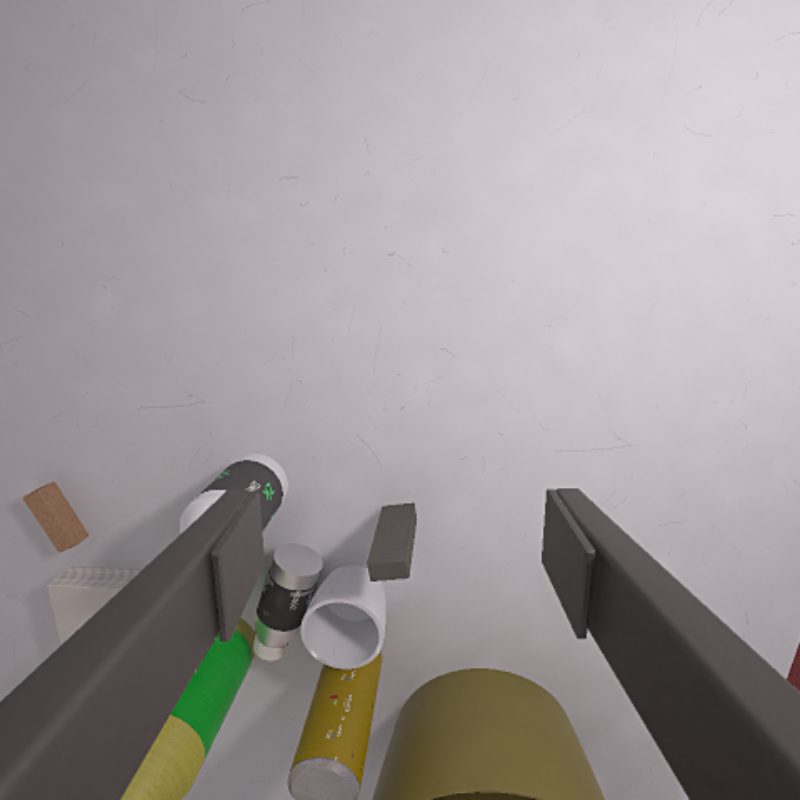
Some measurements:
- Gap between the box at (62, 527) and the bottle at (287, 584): 17.2 cm
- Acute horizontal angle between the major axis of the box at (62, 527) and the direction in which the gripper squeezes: 66 deg
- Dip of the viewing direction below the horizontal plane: 73 deg
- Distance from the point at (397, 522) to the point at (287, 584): 10.7 cm
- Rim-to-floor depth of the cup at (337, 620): 4.9 cm
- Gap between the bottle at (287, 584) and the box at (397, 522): 6.3 cm
